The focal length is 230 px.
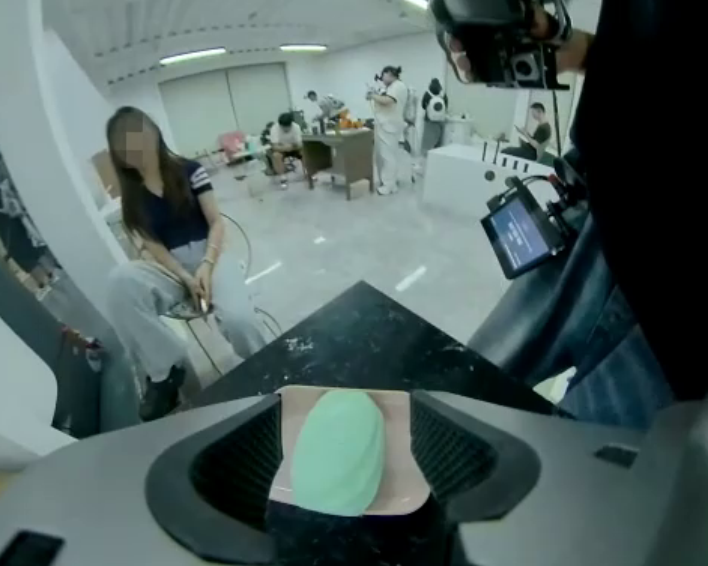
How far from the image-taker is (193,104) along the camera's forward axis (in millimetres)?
3461

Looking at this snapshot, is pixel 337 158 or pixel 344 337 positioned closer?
pixel 344 337

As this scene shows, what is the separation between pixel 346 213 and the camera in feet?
7.708

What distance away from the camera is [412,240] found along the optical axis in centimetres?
187.5

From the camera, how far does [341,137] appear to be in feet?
7.181

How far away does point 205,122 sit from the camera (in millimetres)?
3858

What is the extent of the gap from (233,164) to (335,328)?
20.503ft

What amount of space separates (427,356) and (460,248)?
1.776 m

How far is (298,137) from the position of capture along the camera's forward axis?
9.427ft

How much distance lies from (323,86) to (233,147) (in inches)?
108.21

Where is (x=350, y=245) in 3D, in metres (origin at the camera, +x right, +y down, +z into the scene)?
(-0.025, -0.319, 1.901)

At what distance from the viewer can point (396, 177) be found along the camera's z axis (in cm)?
268.2

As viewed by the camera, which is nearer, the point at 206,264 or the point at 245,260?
the point at 206,264

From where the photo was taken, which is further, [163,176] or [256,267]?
[256,267]

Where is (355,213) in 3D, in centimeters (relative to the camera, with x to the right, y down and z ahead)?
(1.7, -73.1, 233.1)

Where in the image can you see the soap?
[338, 451]

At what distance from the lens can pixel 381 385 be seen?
0.188 metres

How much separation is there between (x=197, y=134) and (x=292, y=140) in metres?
3.096
